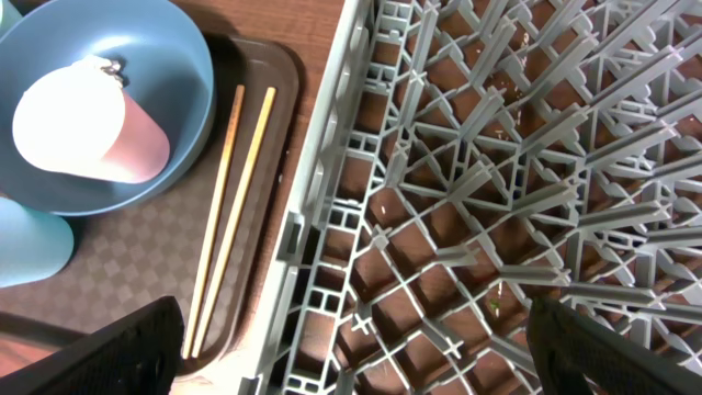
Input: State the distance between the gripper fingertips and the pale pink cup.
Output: Distance from the claw tips to the pale pink cup is estimated at 23.7 cm.
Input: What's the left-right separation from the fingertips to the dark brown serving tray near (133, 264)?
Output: The horizontal offset in the image from the tool tip to the dark brown serving tray is 18.7 cm to the left.
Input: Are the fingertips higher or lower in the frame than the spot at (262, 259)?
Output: The fingertips are lower in the frame.
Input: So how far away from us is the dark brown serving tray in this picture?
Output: The depth of the dark brown serving tray is 30.6 cm.
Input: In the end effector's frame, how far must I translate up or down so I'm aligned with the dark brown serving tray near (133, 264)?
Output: In gripper coordinates, the vertical correction needed to align with the dark brown serving tray near (133, 264) is 11.0 cm down.
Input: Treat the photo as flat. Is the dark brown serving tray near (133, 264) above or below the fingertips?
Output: In the photo, the dark brown serving tray near (133, 264) is above the fingertips.
